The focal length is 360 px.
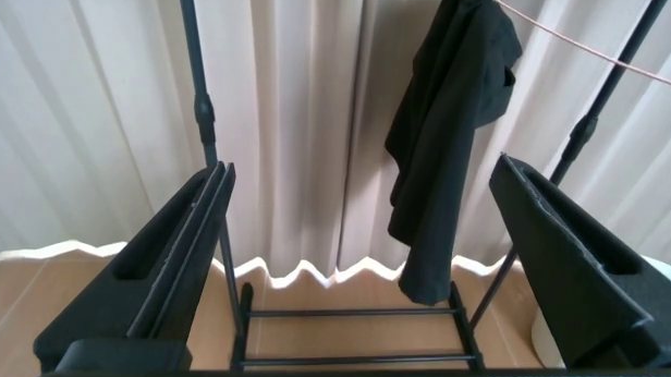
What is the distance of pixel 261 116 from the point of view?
974 mm

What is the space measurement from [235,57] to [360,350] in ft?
3.183

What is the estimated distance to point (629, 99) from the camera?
2.914 feet

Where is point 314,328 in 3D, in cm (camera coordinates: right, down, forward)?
(-7.4, 48.4, 122.3)

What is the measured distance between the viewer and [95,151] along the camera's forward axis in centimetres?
109.2

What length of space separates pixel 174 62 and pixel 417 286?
0.793m

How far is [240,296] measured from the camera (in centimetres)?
129.0

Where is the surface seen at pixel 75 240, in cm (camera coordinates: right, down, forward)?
(-98.2, 19.6, 132.4)

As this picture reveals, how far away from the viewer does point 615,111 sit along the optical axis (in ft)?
2.993

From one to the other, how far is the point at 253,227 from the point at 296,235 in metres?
0.155

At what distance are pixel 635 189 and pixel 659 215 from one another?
0.157 m

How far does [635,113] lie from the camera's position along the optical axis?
0.911 meters

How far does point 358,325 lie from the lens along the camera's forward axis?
4.077 ft

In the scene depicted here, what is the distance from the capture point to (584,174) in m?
1.040

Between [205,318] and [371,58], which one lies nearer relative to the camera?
[371,58]

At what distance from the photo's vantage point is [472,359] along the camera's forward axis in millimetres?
1155

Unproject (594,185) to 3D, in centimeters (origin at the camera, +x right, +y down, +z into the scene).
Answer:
(78.3, -0.8, 106.1)

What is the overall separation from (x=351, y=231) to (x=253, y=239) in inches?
13.94

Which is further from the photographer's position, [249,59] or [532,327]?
[532,327]

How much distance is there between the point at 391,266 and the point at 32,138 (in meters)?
1.255
